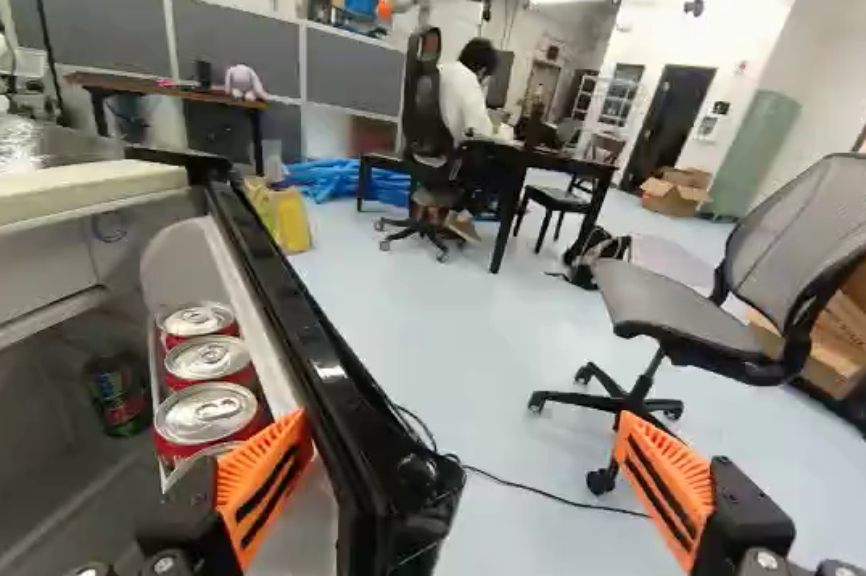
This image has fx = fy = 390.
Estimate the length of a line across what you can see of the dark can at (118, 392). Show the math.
Physical size ≈ 11.7 cm
Endpoints: (110, 356), (128, 434)
Size in the image = sqrt((128 - 110)^2 + (434 - 356)^2) = 80 px
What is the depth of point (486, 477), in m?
1.152
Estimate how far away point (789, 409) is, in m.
1.853
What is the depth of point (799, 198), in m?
1.124
